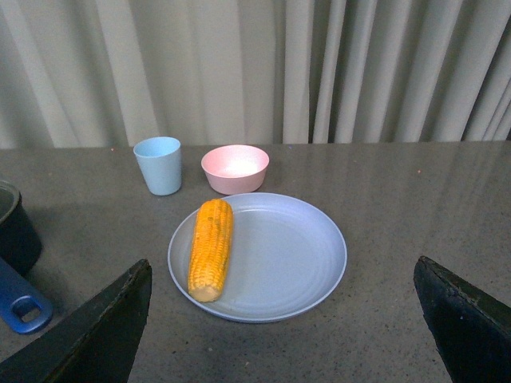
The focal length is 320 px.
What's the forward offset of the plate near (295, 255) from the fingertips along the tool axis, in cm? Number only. 24.8
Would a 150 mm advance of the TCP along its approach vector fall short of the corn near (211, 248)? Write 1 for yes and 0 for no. 1
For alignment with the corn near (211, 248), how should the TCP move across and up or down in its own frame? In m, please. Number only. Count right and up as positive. (-0.060, -0.171)
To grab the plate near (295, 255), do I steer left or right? right
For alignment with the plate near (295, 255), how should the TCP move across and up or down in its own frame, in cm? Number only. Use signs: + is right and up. (4.4, -21.0)
